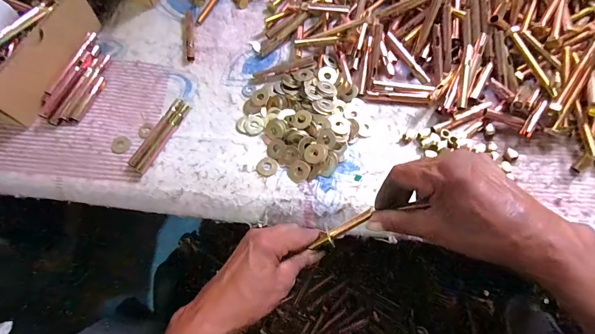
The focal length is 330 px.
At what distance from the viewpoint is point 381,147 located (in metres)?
0.413

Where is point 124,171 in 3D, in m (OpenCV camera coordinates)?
(-0.207, 0.006, 0.398)

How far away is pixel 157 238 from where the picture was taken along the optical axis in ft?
2.762

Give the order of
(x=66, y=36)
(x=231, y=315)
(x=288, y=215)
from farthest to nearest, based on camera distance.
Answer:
(x=66, y=36), (x=288, y=215), (x=231, y=315)

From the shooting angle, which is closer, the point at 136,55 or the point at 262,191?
the point at 262,191

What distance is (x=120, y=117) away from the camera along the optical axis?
427mm

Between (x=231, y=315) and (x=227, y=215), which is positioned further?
(x=227, y=215)

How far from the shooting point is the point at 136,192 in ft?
1.301

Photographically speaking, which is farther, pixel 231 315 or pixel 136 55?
pixel 136 55

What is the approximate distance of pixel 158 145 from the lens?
409mm

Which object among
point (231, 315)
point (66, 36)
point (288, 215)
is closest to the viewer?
point (231, 315)

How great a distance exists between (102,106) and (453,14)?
0.469m

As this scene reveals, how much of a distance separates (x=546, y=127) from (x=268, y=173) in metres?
0.346

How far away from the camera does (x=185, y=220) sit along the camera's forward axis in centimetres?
86.5

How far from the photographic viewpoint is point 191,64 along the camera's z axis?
462 millimetres

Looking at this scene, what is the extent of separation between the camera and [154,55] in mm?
463

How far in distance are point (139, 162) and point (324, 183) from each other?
0.222 metres

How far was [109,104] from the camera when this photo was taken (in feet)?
1.414

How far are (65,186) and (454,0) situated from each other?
1.806ft

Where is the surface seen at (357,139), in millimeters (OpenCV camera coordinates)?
(75, -35, 416)

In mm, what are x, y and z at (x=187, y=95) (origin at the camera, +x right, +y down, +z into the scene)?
(-146, -95, 442)

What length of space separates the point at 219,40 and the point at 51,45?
204mm

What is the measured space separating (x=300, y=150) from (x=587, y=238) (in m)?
0.267
